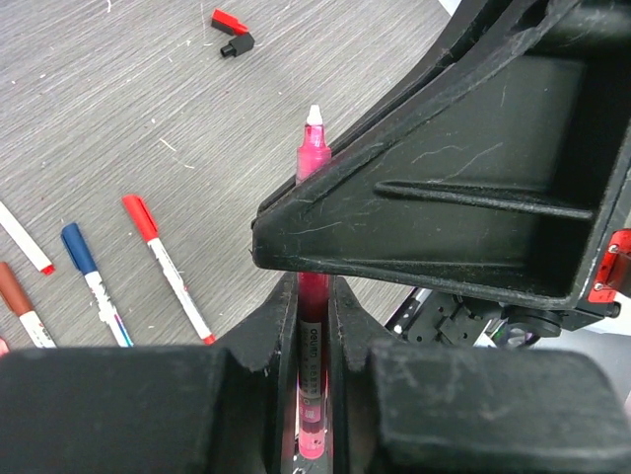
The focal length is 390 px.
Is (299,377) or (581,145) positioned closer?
(581,145)

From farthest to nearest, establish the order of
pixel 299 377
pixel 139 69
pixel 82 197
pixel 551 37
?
pixel 139 69 > pixel 82 197 > pixel 299 377 > pixel 551 37

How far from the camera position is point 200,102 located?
0.360 m

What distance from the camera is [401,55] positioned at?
44.8cm

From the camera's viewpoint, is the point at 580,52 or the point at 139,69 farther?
the point at 139,69

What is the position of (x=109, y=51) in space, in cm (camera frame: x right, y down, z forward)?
(-18.3, -16.5, 33.9)

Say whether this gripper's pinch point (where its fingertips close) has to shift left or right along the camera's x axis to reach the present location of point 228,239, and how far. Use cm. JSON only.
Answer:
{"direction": "left", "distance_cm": 7.7}

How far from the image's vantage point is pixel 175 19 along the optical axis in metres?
0.364

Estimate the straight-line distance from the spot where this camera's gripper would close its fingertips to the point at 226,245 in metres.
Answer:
0.214

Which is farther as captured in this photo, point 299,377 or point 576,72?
point 299,377

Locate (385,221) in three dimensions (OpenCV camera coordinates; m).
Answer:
(0.017, -0.004, 0.098)

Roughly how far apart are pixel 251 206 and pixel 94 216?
13.2 cm

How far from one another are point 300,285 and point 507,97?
0.072 m

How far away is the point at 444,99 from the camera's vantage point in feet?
0.275

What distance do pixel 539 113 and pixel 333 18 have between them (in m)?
0.398

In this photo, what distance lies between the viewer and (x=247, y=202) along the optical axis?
1.184 ft

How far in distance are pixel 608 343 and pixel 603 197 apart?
0.521 meters

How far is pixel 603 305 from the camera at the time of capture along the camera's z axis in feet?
0.891

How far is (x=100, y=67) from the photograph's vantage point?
33.5cm

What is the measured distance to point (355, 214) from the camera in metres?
0.097

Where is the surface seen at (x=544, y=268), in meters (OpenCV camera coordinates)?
(0.060, 0.008, 0.100)

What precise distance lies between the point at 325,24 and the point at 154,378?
1.503ft

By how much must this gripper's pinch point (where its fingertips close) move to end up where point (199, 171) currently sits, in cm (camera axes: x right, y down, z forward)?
(-10.3, -7.8, 20.1)

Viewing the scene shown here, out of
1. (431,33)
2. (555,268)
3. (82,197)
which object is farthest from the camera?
(431,33)

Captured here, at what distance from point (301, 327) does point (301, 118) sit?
1.022 ft

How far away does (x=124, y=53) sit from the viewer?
0.343 meters

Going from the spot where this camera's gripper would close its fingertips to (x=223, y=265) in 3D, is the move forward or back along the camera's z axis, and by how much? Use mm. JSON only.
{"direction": "forward", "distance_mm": 195}
